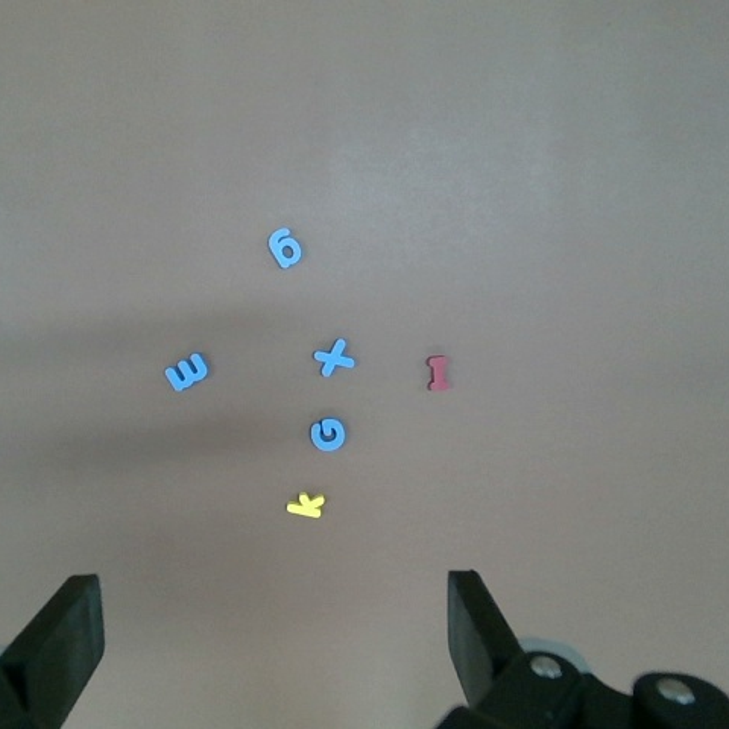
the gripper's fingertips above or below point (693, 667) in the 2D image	above
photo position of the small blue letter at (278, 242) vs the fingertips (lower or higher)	higher
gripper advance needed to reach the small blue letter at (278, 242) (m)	0.38
